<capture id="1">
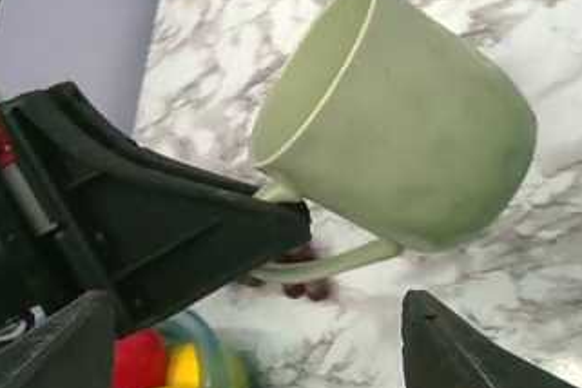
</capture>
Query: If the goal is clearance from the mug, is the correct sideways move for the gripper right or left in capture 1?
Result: left
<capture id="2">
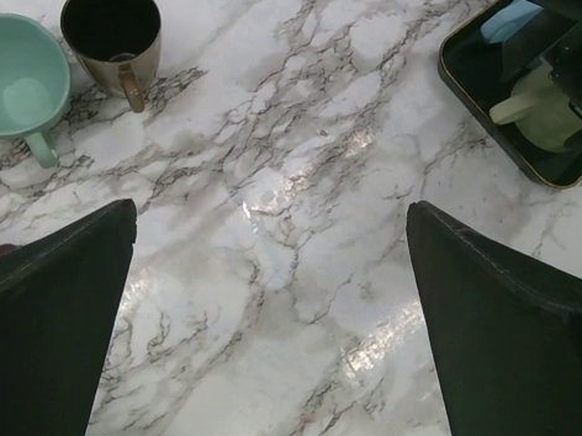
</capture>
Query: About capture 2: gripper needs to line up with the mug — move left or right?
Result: left
